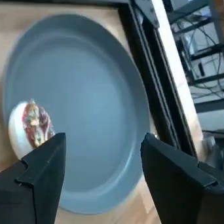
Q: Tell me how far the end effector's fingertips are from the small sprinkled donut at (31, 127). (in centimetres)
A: 6.2
